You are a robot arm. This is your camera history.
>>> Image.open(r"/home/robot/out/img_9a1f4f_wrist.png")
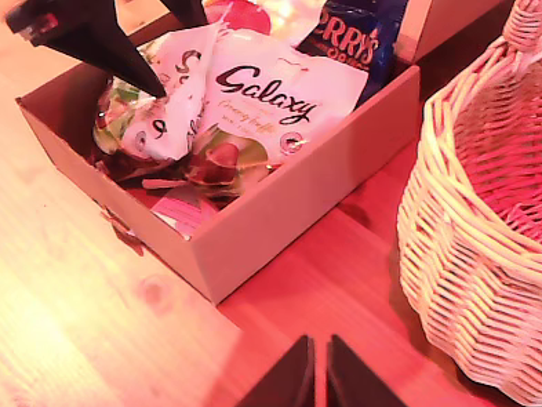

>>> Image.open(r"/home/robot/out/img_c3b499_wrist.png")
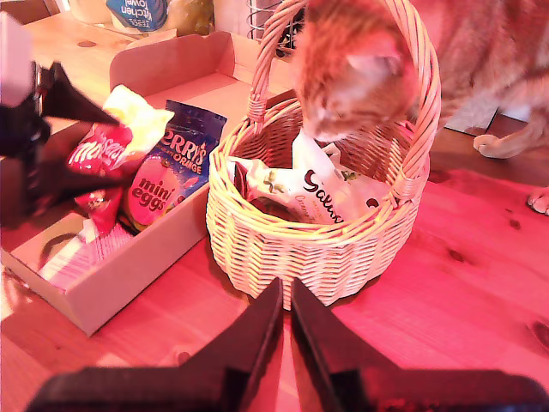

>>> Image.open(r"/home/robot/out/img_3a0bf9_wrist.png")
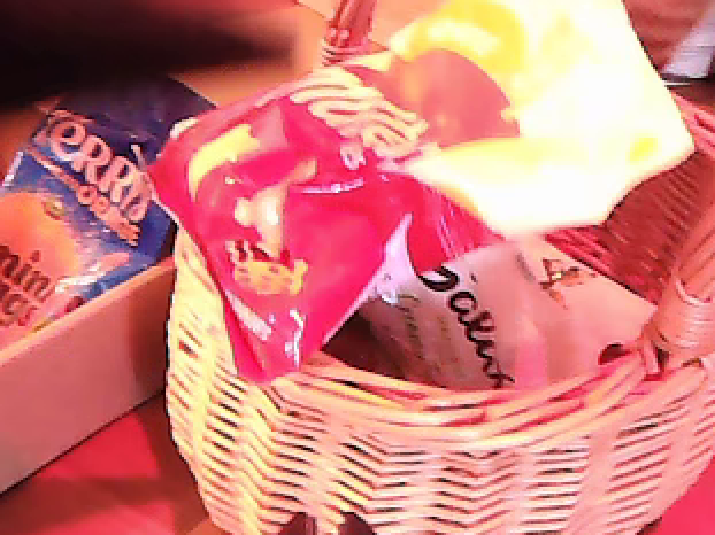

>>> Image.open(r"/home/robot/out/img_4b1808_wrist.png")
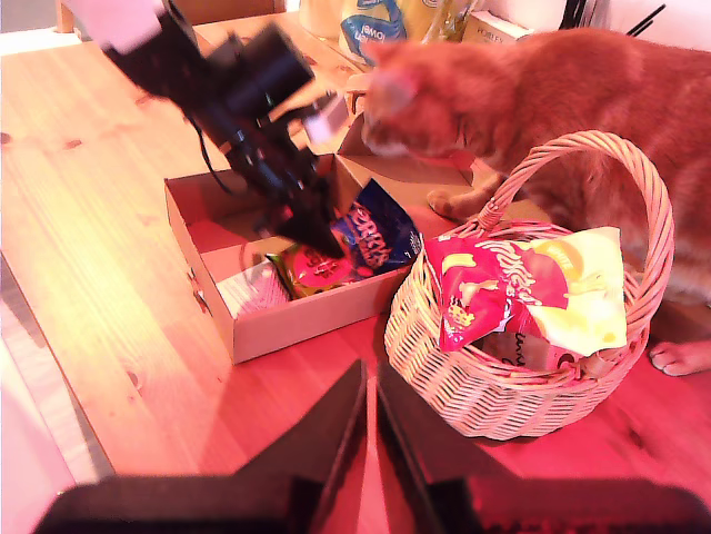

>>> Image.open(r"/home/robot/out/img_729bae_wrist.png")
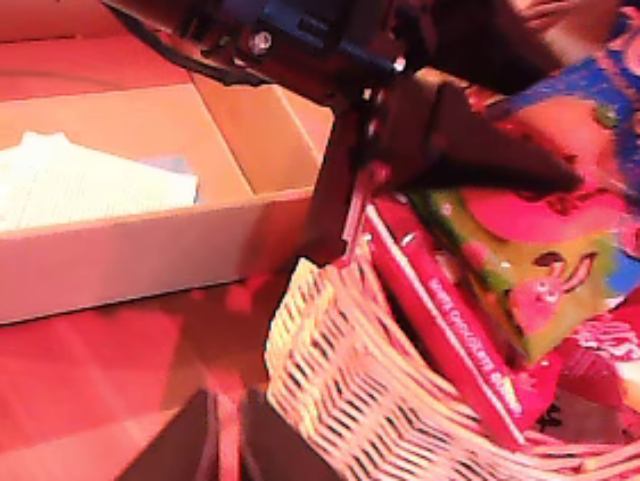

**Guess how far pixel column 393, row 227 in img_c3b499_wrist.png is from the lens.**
11.9 in

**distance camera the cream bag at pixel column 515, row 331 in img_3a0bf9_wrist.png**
13.6 in

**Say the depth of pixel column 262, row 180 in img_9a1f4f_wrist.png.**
14.1 in

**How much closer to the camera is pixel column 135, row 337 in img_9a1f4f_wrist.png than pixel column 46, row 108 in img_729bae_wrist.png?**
7.2 in

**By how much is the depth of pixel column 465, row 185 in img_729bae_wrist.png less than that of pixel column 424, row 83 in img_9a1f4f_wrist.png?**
5.3 in

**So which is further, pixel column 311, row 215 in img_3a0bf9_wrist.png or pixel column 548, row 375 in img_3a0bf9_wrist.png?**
pixel column 548, row 375 in img_3a0bf9_wrist.png

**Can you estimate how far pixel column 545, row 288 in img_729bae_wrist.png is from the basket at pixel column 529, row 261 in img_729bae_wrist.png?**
0.4 in

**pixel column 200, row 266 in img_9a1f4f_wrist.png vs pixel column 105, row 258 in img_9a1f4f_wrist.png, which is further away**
pixel column 105, row 258 in img_9a1f4f_wrist.png

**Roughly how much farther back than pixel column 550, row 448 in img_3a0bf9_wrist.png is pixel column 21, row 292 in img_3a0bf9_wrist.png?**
4.9 in

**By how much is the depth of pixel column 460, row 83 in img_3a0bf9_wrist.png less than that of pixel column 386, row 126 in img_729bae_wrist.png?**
3.6 in

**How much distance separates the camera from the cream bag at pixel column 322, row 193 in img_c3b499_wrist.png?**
13.0 in

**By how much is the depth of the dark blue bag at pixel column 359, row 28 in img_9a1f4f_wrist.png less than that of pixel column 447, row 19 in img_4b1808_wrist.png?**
13.9 in

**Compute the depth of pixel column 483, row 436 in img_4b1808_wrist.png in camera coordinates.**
18.1 in

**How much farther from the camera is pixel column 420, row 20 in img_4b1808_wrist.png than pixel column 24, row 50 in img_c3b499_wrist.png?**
19.0 in

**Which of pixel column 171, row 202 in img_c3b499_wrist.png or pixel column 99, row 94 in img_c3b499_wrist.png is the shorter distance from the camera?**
pixel column 171, row 202 in img_c3b499_wrist.png

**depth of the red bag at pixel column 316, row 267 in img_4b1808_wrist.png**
20.1 in

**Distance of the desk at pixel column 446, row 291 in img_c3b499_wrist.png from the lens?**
15.5 in

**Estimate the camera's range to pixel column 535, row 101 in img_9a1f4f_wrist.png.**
14.4 in

